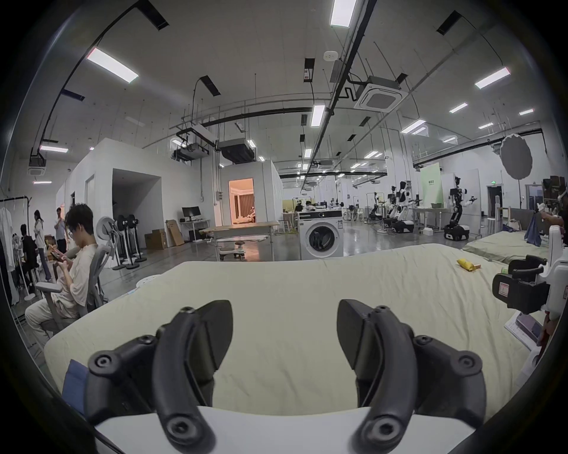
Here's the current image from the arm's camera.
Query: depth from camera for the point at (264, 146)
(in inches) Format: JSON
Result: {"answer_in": 365.0}
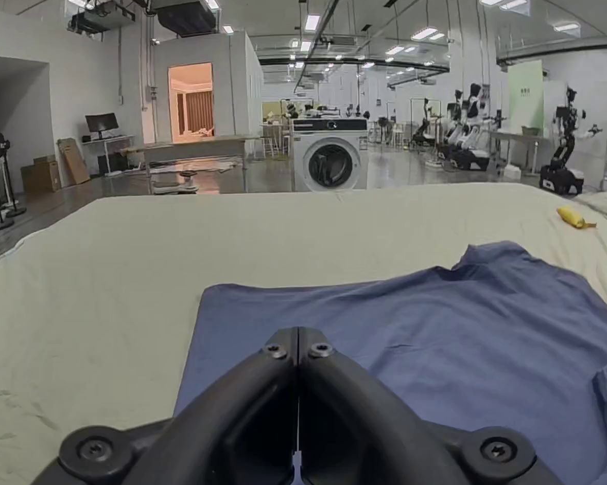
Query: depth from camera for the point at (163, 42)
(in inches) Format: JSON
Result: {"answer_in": 211.9}
